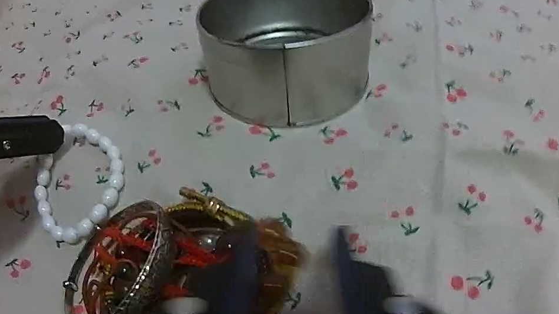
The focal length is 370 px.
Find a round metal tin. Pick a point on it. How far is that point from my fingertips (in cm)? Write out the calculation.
Where the fingertips would meet: pixel (297, 250), depth: about 12.9 cm
Round metal tin: pixel (286, 48), depth: about 15.9 cm
Forward = object depth - fingertip depth = 15.9 - 12.9 = 3.0 cm
Right of the fingertips: about -0.5 cm
Down from the fingertips: about -8.2 cm
Distance = sqrt(forward^2 + right^2 + down^2) = sqrt(3.0^2 + (-0.5)^2 + (-8.2)^2) = 8.7 cm
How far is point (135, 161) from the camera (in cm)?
18.2
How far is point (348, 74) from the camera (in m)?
0.183
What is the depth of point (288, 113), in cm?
18.7
